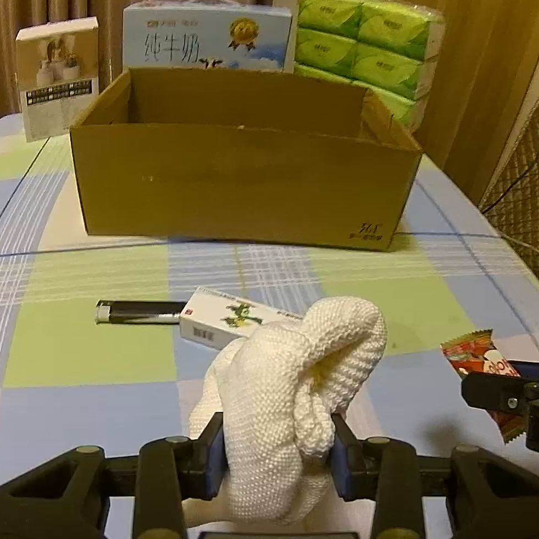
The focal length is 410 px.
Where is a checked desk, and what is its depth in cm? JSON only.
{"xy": [16, 407], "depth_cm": 25.8}
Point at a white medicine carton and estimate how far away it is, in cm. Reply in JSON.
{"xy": [224, 322], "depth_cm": 31.2}
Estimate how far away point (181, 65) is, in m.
0.555
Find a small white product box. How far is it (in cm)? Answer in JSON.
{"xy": [57, 76], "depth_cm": 47.0}
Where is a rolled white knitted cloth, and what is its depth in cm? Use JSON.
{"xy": [290, 407], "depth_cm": 12.3}
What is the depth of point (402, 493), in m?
0.075
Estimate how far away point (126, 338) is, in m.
0.320
